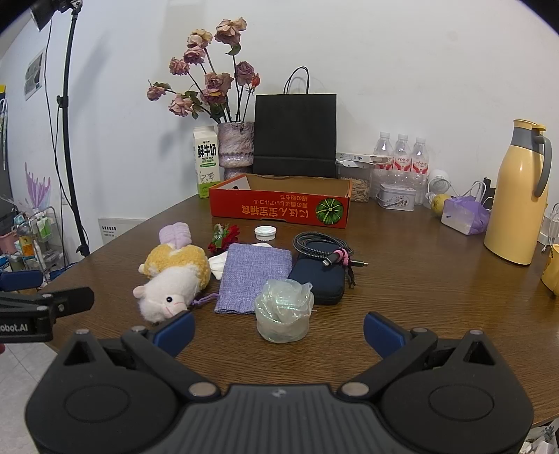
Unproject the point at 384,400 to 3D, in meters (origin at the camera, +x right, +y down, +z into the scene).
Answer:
(0.024, 0.035, 0.050)

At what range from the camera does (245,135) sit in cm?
74.2

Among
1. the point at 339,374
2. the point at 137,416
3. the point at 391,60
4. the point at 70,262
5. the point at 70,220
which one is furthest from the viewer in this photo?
the point at 70,262

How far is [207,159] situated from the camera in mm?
757

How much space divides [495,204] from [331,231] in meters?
0.398

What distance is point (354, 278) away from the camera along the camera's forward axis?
1.120ft

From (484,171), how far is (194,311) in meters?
0.978

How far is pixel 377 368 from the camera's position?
6.4cm

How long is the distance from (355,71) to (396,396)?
900mm

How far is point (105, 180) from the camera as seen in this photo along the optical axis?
1.067 metres

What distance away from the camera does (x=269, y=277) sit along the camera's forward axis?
351mm

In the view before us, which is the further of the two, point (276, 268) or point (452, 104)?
point (452, 104)

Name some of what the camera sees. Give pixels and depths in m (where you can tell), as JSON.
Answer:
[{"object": "purple cloth pouch", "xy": [255, 276], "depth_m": 0.347}, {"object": "white bottle cap", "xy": [266, 232], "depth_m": 0.483}, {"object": "dark blue case", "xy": [320, 279], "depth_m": 0.318}, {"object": "coiled cable", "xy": [320, 246]}, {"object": "yellow thermos", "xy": [519, 196]}, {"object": "open red cardboard box", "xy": [280, 206], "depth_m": 0.560}]

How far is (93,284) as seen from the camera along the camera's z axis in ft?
1.112

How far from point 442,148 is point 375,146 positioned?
0.241 metres

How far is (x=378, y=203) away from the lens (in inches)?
29.35

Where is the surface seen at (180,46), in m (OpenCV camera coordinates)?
(-0.396, -0.811, 0.728)

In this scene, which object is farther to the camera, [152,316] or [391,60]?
[391,60]
